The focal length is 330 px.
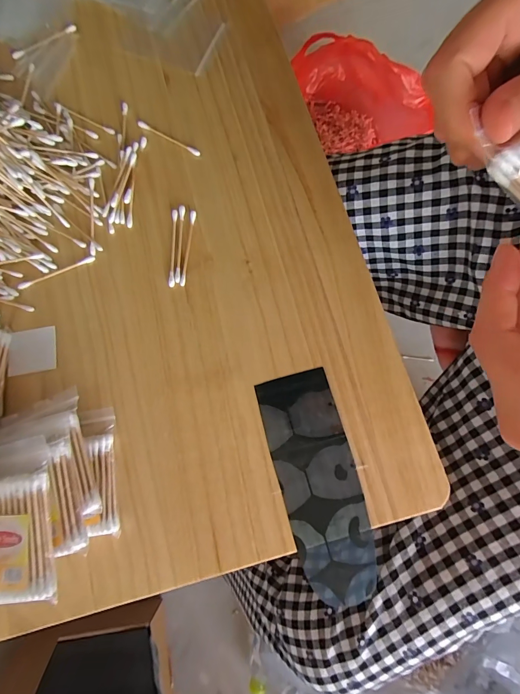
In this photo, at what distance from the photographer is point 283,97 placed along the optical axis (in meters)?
0.331

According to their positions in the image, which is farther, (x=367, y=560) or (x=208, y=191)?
(x=208, y=191)

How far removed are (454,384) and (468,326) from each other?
57 mm

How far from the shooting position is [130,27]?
0.358 meters

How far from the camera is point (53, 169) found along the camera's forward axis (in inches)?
12.02

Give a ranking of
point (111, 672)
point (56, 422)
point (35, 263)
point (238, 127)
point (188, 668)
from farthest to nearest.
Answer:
point (188, 668) > point (111, 672) > point (238, 127) > point (35, 263) > point (56, 422)

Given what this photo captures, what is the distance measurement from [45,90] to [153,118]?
0.119m

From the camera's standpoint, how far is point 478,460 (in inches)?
11.36

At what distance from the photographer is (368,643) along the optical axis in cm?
27.4

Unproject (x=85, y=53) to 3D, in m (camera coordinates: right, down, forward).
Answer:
(-0.183, -0.308, 0.352)

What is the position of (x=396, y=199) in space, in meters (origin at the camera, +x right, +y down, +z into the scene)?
(0.128, -0.137, 0.313)

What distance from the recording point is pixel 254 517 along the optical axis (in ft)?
0.849

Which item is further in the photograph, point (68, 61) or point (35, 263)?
point (68, 61)

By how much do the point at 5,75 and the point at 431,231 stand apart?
46.2 centimetres

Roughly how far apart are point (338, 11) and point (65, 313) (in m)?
1.510

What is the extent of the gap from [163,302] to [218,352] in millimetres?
68

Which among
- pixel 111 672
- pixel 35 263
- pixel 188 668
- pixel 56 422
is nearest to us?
pixel 56 422

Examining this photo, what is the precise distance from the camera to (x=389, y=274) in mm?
366

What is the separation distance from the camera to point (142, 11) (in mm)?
363

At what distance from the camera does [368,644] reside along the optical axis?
27.4cm

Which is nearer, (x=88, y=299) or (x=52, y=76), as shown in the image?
(x=88, y=299)

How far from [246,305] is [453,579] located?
0.917 ft

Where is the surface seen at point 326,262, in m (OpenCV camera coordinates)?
(0.059, -0.075, 0.298)
